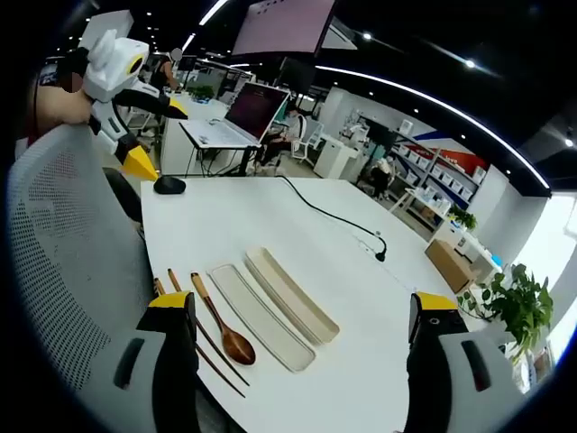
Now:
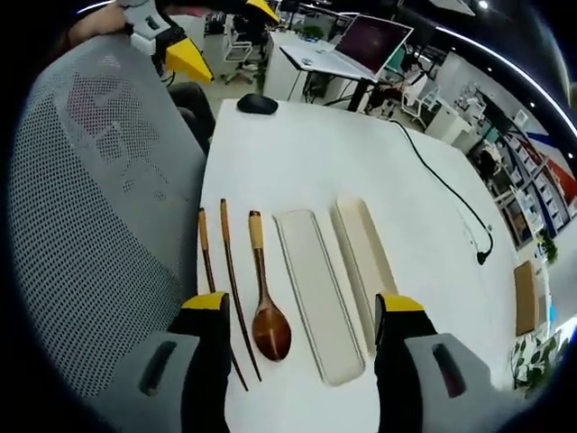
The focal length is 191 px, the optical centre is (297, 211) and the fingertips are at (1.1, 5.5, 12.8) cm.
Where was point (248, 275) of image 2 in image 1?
[206, 316]
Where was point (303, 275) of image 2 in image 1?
[242, 307]
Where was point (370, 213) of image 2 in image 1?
[272, 256]
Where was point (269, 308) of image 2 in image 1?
[229, 332]
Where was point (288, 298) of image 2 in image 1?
[239, 324]
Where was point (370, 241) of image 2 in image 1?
[279, 275]
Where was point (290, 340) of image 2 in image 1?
[253, 349]
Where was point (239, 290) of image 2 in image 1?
[204, 327]
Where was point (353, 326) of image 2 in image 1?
[293, 332]
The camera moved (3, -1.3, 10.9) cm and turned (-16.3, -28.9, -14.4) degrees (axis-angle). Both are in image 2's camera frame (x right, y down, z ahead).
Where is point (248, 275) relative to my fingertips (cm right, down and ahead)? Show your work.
In image 1: (206, 316)
Lens distortion: too large to triangulate
Depth ≈ 20.7 cm
Right of the camera ≈ -5.8 cm
Down from the camera ≈ 7.4 cm
Offset = (right, down, depth) − fingertips = (-5.8, 7.4, 20.7) − (1.1, 5.5, 12.8) = (-6.9, 1.9, 7.9) cm
Between the fingers? no
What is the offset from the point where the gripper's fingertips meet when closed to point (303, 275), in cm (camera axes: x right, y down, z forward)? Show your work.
In image 1: (242, 307)
Lens distortion: too large to triangulate
Depth ≈ 22.2 cm
Right of the camera ≈ 0.7 cm
Down from the camera ≈ 7.8 cm
Offset = (right, down, depth) − fingertips = (0.7, 7.8, 22.2) − (1.1, 5.5, 12.8) = (-0.4, 2.3, 9.4) cm
Between the fingers? no
